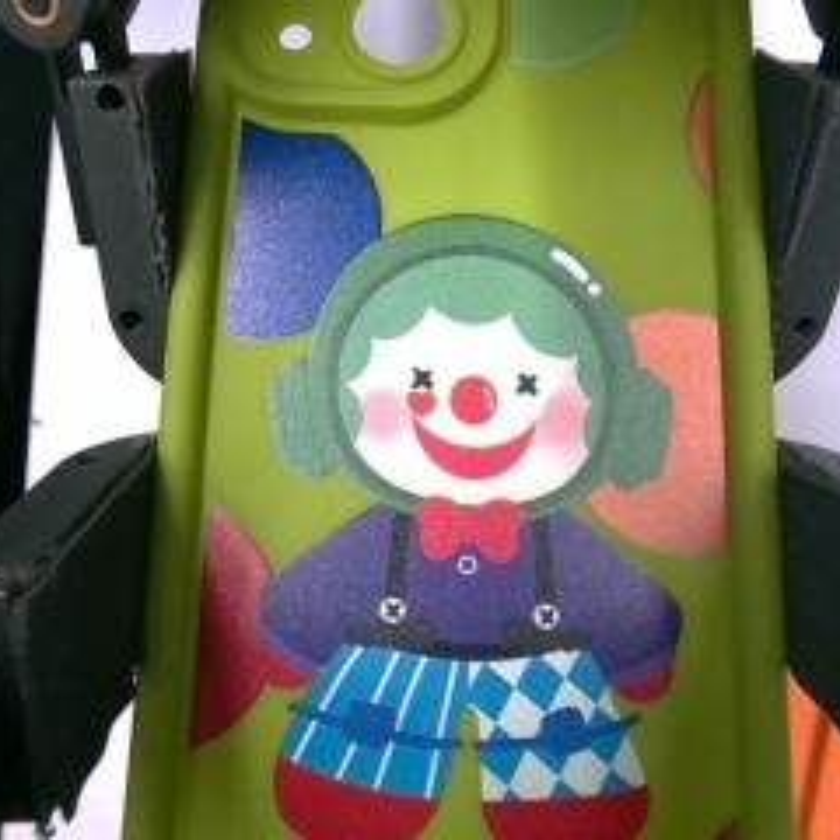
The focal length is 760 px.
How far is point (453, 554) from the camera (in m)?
0.082
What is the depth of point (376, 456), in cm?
8.4
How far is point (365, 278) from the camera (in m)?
0.087
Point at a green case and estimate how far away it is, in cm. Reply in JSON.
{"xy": [467, 628], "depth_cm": 8.1}
